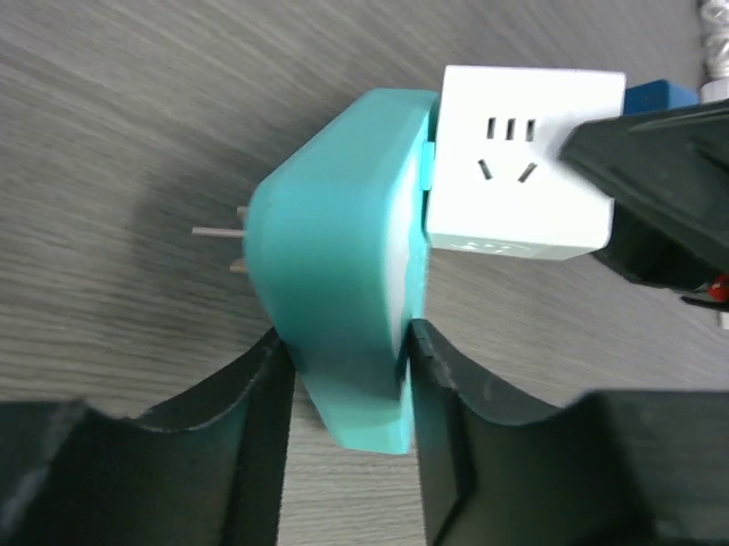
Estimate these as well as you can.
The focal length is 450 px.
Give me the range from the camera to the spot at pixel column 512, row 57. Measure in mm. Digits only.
274
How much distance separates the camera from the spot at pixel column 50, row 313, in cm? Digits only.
13.2
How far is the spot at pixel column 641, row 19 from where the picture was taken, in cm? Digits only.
39.3
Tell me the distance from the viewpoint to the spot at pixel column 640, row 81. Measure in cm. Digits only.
39.4
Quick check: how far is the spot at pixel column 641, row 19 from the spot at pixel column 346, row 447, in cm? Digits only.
44.1
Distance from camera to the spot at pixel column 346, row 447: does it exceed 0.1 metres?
yes
